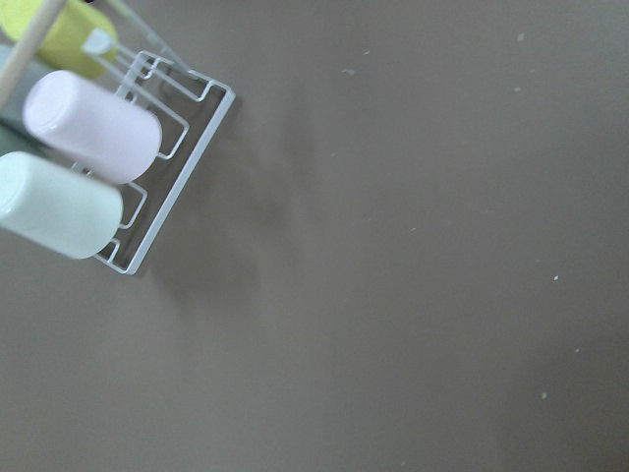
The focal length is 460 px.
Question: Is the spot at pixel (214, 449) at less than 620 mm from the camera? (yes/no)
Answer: Yes.

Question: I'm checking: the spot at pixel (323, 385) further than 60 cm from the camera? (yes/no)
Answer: No.

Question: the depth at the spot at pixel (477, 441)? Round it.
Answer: The spot at pixel (477, 441) sits about 37 cm away.

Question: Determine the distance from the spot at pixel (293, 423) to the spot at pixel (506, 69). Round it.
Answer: I get 38 cm.

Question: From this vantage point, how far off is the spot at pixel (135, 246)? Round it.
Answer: Roughly 48 cm.

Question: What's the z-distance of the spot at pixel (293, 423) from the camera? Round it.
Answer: About 41 cm from the camera.

